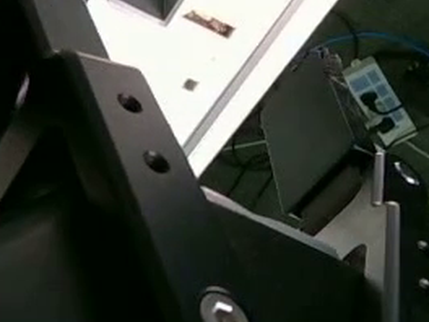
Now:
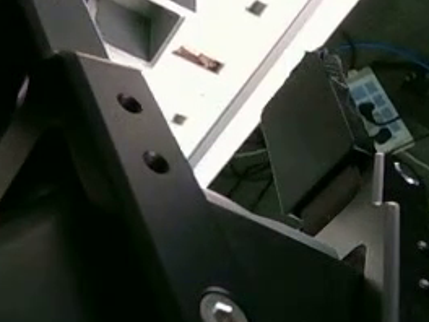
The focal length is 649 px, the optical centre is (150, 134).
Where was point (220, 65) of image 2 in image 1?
[231, 29]
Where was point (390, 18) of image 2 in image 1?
[393, 7]
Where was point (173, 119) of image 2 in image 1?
[183, 87]
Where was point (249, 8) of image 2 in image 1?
out of view
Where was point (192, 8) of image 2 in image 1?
out of view
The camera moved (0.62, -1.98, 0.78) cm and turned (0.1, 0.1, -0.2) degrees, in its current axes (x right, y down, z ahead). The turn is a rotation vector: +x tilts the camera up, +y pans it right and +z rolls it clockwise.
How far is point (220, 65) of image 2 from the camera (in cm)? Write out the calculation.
Same point in image 1: (231, 29)
Lens distortion: small
Corrected for the turn = (231, 29) rotated by (-0.1, -0.1, 0.2) degrees = (230, 30)
Parallax in y = 30 − 65 = -35 px
Pixels from centre = 30 − 134 = -104 px
Depth = (focal length × move down − pixels from centre × move ahead) ÷ parallax = (649 × (-1.98) − (-104) × 0.78) ÷ (-35) = (-1285.02 − (-81.12)) ÷ (-35) = -1203.9 ÷ (-35) = 34.4 cm
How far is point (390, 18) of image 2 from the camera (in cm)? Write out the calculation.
Same point in image 1: (393, 7)
Lens distortion: small
Corrected for the turn = (393, 7) rotated by (-0.1, -0.1, 0.2) degrees = (392, 9)
Parallax in y = 9 − 18 = -9 px, too small to triangulate
Depth by eye ≈ 122.6 cm
